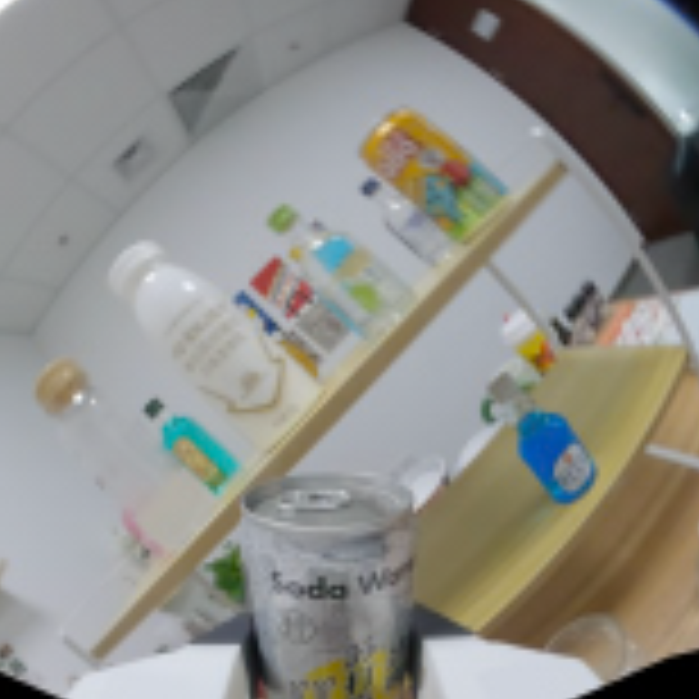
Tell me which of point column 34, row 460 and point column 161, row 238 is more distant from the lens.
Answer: Point column 161, row 238
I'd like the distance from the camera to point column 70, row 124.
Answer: About 1.150 m
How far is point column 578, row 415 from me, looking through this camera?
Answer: About 0.298 m
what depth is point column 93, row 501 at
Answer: About 1.305 m
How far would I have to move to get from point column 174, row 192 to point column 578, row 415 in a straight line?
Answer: About 2.314 m
